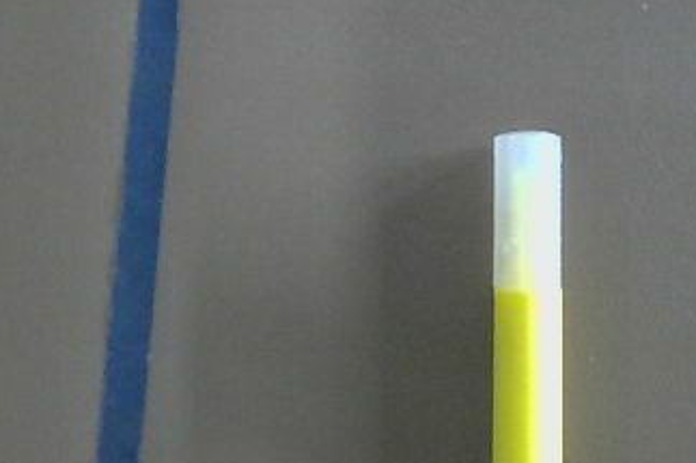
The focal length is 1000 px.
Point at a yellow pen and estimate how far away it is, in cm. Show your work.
Pixel: (526, 412)
Edge pixels: (494, 433), (561, 433)
Size in pixels = 561 - 494 = 67 px
Real size ≈ 1.5 cm
Depth = focal length · real size / size in pixels = 1000 · 1.5 / 67 = 22.4 cm
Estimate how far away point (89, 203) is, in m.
0.23
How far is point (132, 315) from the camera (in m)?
0.23
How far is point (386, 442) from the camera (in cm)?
23.2
